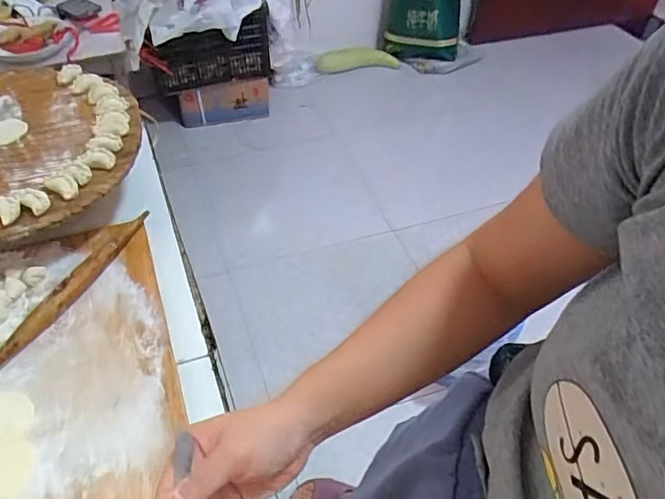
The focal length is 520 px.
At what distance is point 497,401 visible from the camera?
0.39 metres

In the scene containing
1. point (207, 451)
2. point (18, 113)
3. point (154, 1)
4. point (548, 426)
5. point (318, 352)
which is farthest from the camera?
point (154, 1)

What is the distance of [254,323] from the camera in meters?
1.61

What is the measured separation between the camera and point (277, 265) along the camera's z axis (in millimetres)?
1736

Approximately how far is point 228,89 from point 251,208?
629mm

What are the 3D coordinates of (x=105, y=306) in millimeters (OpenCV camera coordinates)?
(-324, 81, 716)

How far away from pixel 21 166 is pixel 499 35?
2277mm

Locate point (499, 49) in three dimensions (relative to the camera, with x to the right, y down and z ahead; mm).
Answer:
(752, -915, 2515)

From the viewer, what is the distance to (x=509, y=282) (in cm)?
42.0

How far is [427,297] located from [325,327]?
1.29 metres

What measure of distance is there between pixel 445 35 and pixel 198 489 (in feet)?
7.94

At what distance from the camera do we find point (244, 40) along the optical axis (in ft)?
6.74

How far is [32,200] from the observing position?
27.72 inches

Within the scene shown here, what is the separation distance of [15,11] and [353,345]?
1.46m

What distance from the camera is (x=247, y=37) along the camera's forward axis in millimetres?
2043

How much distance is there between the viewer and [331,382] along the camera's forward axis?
0.39 m

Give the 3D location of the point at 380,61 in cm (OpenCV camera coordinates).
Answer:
(22.5, -91.6, 261.5)

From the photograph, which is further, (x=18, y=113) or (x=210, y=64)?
(x=210, y=64)

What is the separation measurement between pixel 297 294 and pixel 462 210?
0.67 m

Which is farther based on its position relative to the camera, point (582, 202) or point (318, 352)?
point (318, 352)

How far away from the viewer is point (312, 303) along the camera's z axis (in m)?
1.70

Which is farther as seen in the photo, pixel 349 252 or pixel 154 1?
pixel 154 1

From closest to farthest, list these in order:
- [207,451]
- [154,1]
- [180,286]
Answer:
[207,451], [180,286], [154,1]
